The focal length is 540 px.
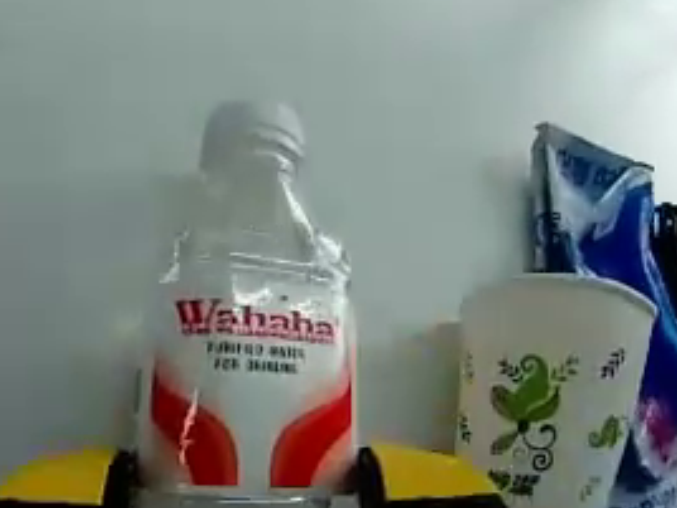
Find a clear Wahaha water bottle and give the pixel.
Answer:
(243, 375)

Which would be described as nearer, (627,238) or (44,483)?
(44,483)

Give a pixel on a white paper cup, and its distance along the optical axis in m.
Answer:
(549, 405), 0.145 m

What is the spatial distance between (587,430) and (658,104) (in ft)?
1.282

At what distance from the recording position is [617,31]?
441 mm

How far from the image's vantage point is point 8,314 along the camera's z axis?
13.9 cm

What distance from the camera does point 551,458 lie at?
140 mm

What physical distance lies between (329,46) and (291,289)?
0.555ft

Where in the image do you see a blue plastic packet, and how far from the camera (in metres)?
(605, 248), 0.226 metres

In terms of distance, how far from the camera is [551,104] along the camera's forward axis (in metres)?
0.311

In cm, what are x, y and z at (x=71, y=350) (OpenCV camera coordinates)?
(-7.9, 3.0, 14.4)

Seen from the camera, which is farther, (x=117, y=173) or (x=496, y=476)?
(x=117, y=173)

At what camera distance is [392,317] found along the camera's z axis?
19.7cm

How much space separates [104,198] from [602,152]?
245 millimetres

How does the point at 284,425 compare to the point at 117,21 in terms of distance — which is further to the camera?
the point at 117,21

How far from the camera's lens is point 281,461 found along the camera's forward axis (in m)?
0.100

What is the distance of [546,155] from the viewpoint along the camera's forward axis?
248 millimetres

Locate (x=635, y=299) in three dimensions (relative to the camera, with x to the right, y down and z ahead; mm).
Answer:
(98, 16, 155)

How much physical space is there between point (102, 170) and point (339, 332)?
108 mm

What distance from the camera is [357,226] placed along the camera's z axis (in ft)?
0.679
